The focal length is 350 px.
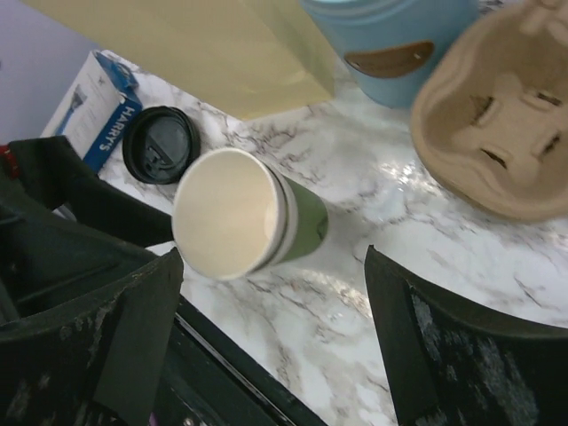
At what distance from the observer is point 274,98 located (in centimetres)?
33.2

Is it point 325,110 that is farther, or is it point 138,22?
point 325,110

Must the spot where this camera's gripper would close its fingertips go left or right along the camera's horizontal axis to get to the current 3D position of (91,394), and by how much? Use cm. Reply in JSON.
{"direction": "left", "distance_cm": 4.0}

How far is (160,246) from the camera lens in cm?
43.6

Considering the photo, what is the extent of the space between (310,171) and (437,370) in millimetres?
278

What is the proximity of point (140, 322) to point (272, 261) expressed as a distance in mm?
131

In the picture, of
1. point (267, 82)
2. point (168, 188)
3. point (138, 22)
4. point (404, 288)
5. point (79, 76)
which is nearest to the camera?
point (404, 288)

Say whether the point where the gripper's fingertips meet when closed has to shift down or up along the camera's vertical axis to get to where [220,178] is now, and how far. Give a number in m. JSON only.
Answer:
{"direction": "up", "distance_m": 0.047}

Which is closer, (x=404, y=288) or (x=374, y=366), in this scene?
(x=404, y=288)

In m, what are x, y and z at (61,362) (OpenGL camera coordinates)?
(-0.046, -0.030, -0.071)

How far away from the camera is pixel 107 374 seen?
0.09 m

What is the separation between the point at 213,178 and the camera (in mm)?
259

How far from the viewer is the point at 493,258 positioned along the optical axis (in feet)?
0.87

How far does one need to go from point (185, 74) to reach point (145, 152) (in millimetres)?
171

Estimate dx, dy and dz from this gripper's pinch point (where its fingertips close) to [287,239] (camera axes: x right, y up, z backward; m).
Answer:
(0.007, 0.003, -0.086)

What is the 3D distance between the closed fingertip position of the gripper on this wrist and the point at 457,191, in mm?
124

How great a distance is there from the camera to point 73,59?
543 mm

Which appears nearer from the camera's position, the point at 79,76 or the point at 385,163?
the point at 385,163

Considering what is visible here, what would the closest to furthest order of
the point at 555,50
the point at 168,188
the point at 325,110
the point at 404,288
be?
the point at 404,288, the point at 555,50, the point at 325,110, the point at 168,188

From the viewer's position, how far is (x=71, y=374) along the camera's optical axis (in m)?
0.07

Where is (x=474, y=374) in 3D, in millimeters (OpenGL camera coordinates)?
(35, -30, -65)

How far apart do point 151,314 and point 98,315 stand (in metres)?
0.03

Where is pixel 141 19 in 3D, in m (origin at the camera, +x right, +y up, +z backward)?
(-0.091, 0.123, -0.216)

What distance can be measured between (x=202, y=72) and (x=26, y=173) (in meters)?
0.15

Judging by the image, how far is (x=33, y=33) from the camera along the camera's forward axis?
49.2cm

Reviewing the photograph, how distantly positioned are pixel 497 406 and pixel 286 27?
25.4 centimetres

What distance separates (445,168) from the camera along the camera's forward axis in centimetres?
19.8
